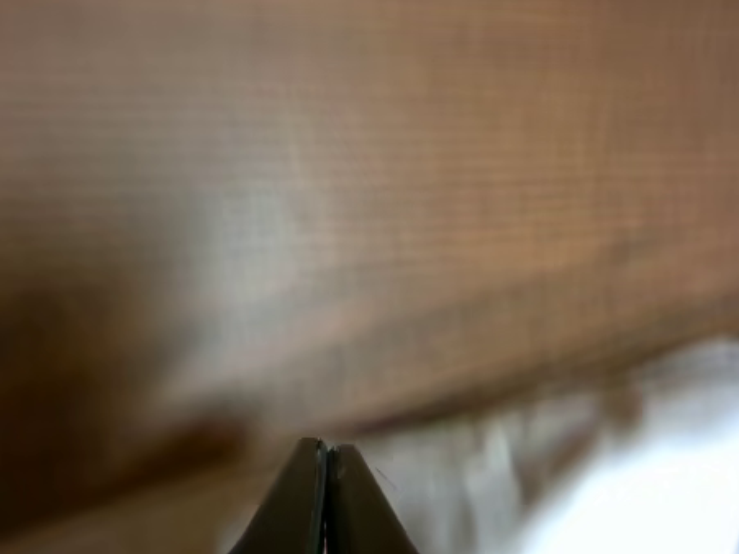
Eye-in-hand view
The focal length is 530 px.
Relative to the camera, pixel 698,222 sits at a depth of 0.203 meters.
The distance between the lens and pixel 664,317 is 0.194 meters.
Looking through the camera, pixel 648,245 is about 0.192 meters away.
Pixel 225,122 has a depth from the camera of 0.137 meters.
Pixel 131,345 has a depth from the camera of 0.126 meters.
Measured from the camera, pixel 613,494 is 0.181 meters away.
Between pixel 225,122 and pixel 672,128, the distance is 0.160 meters.
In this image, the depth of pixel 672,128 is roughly 0.200 meters.
